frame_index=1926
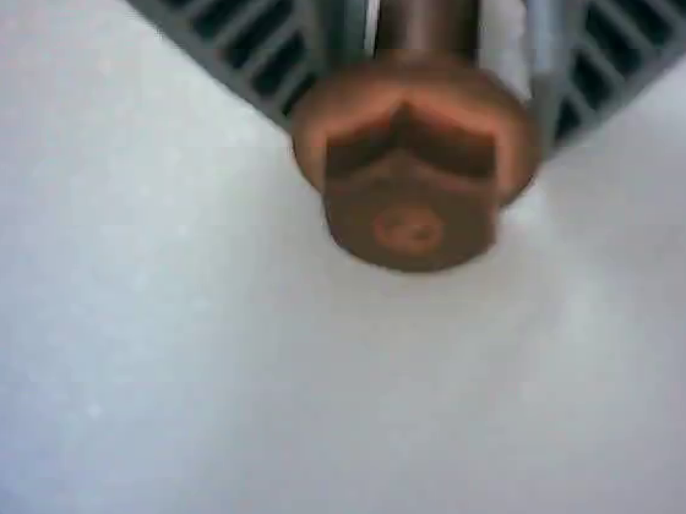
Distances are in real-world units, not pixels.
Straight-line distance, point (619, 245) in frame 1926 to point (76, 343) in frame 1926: 15 centimetres.
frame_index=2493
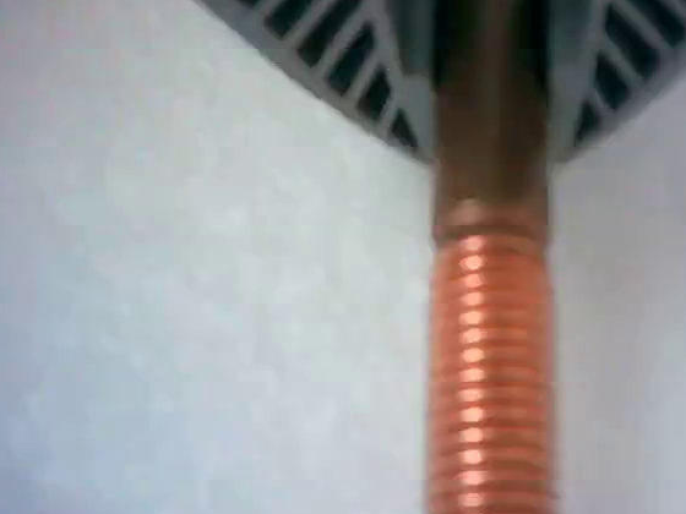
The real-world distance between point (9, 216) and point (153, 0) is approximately 7 centimetres.
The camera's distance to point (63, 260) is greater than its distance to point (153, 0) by 2 centimetres.
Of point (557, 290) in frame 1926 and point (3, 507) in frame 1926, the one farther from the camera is point (3, 507) in frame 1926.
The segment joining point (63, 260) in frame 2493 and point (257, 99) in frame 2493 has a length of 7 centimetres.
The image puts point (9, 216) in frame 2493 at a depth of 15 centimetres.
